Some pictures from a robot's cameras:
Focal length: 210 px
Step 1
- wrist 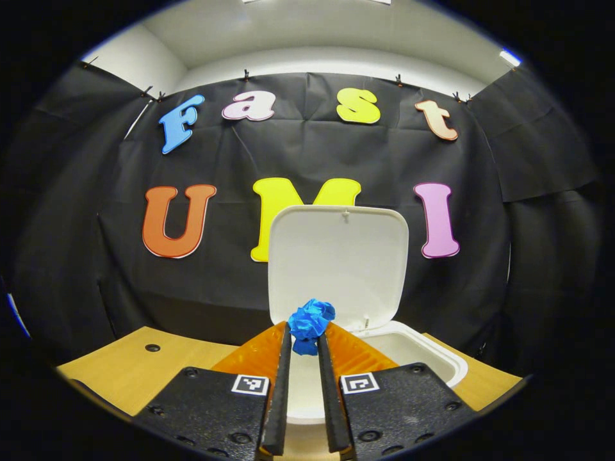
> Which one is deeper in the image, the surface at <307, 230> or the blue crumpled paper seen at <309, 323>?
surface at <307, 230>
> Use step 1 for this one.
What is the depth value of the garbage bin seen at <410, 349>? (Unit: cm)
19.6
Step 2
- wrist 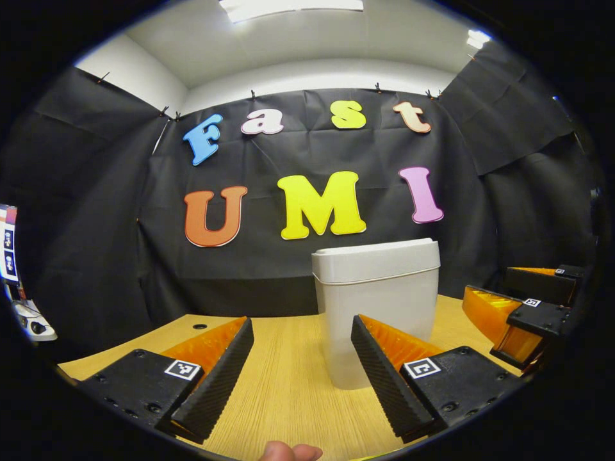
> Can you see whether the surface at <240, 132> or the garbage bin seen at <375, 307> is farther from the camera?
surface at <240, 132>
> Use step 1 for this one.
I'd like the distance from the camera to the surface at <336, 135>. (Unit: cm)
66.1
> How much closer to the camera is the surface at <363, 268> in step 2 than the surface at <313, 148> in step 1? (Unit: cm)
41.5
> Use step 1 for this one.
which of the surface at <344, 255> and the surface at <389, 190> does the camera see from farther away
surface at <389, 190>
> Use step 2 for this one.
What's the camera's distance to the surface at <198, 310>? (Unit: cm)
71.7
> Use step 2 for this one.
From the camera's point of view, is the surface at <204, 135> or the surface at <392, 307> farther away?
surface at <204, 135>
